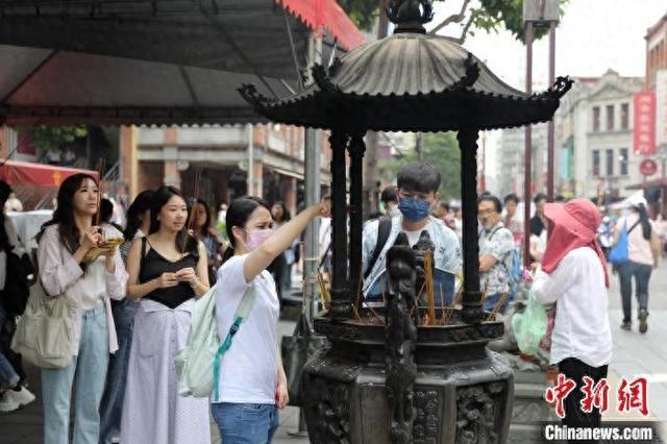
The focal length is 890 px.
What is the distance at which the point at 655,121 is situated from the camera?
44719mm

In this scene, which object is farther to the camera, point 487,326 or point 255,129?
point 255,129

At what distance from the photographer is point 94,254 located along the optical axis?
220 inches

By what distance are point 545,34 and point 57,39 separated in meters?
8.56

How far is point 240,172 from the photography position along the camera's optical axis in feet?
121

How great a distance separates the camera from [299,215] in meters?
4.16

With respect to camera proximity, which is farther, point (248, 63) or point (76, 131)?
point (76, 131)

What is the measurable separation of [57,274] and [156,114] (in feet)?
19.5

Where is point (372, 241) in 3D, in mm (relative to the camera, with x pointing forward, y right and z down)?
(5359, 237, 117)

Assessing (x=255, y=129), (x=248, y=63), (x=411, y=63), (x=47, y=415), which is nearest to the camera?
(x=411, y=63)

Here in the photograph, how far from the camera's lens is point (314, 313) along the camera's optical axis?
7293 mm

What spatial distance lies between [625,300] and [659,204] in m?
42.0

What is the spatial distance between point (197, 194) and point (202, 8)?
1.94m

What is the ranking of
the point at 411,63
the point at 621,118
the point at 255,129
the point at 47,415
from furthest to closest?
1. the point at 621,118
2. the point at 255,129
3. the point at 47,415
4. the point at 411,63

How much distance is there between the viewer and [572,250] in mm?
5715

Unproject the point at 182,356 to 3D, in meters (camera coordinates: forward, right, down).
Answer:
(4.43, -0.75, 0.68)

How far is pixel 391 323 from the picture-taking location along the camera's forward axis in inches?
162

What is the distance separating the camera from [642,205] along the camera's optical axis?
530 inches

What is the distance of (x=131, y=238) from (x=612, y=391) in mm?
4266

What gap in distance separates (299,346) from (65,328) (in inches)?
71.8

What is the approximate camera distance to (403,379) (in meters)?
4.05

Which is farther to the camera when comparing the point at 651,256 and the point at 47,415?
the point at 651,256

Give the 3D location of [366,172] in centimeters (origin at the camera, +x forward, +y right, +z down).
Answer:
(1510, 56, -84)
